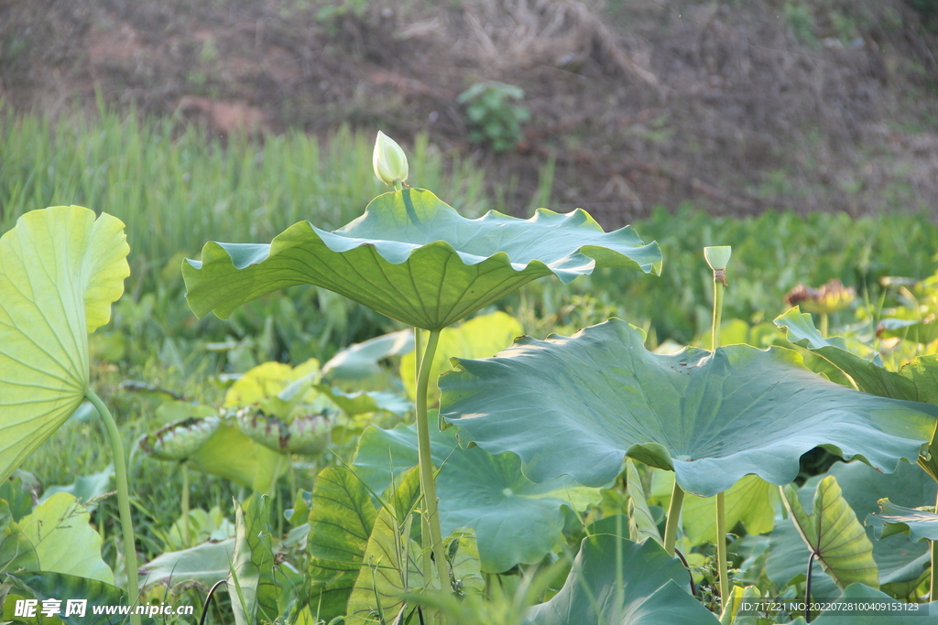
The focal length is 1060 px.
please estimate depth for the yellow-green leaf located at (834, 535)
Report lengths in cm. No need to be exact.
109 cm
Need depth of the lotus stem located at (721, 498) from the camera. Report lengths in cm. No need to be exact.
109 cm
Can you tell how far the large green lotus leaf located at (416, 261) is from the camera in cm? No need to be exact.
92 cm
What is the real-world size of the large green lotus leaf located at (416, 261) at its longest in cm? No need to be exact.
44 cm
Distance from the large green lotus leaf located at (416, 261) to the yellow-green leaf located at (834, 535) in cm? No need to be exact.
53 cm
